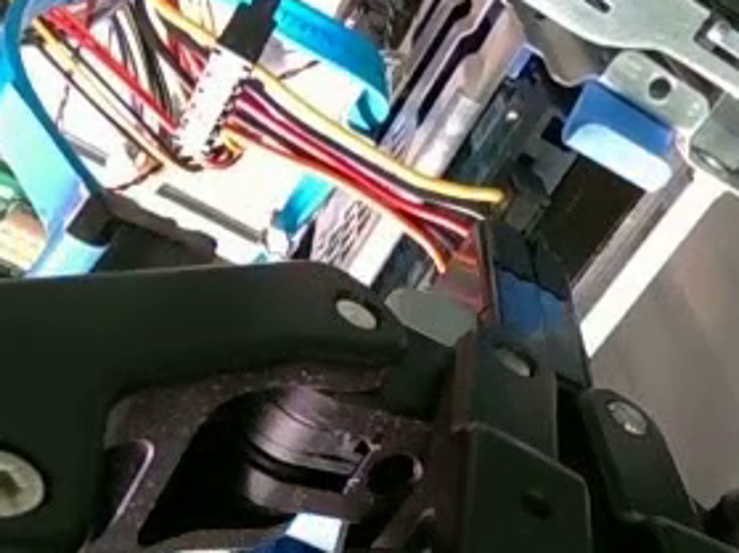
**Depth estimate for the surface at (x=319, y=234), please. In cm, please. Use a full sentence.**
The z-distance from the camera to the surface at (x=319, y=234) is 24.6 centimetres.

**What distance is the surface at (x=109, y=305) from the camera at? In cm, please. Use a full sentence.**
Seen from the camera, the surface at (x=109, y=305) lies at a depth of 9.4 centimetres.

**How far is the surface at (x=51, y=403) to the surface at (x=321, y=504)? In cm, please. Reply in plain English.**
Straight-line distance, the surface at (x=51, y=403) to the surface at (x=321, y=504): 4.3 centimetres.

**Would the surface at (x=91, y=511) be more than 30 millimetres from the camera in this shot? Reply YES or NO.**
YES

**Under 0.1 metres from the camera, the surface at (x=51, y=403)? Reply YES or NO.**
YES

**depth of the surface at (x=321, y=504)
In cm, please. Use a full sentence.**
In this image, the depth of the surface at (x=321, y=504) is roughly 11.5 centimetres.

